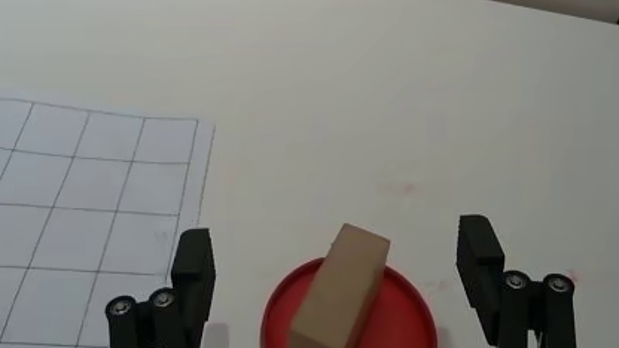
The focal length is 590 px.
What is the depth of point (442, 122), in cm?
32.0
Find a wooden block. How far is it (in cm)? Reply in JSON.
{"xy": [326, 327], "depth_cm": 19.0}
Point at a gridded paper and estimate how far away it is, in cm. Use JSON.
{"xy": [2, 216], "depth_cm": 24.4}
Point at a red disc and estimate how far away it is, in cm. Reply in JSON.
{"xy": [399, 333], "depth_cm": 22.5}
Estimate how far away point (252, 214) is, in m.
0.264
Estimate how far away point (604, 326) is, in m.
0.254
